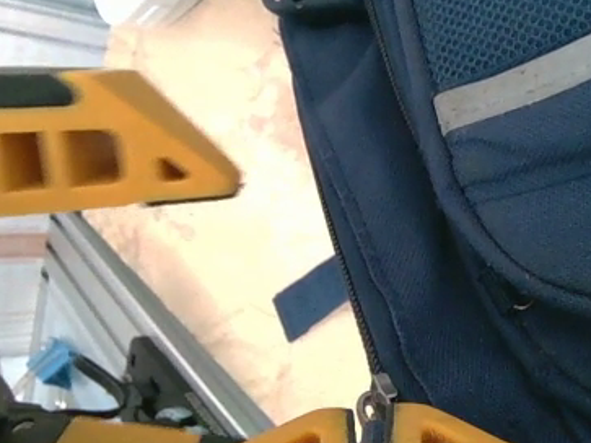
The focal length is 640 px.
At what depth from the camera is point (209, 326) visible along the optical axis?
402 mm

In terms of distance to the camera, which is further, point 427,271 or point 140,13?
point 140,13

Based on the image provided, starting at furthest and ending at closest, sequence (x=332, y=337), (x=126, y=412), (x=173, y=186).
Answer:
1. (x=126, y=412)
2. (x=332, y=337)
3. (x=173, y=186)

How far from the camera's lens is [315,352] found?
12.53 inches

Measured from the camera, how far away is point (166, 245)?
44.7 centimetres

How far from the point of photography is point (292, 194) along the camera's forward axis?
0.33 metres

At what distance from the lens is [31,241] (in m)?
0.64

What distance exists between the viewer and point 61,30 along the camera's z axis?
57.4 cm

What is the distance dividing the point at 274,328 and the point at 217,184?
0.23 m

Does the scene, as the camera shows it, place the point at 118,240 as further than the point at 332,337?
Yes

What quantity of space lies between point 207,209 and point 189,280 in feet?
0.17

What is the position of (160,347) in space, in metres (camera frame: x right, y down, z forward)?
(-0.092, 0.087, 0.455)

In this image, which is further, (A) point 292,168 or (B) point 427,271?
(A) point 292,168

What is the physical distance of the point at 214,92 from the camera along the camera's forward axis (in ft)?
1.30

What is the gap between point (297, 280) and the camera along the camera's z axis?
330mm

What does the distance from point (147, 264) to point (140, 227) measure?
0.03m

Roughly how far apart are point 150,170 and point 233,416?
28.5 cm

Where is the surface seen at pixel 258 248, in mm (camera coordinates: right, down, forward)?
(-20, 15, 357)

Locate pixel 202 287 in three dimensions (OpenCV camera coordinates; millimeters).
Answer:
(-57, 41, 408)

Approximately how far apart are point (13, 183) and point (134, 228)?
15.04 inches

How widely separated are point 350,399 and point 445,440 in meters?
0.22

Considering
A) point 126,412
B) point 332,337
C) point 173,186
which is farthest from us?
point 126,412

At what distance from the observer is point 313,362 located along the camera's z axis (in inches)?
12.58
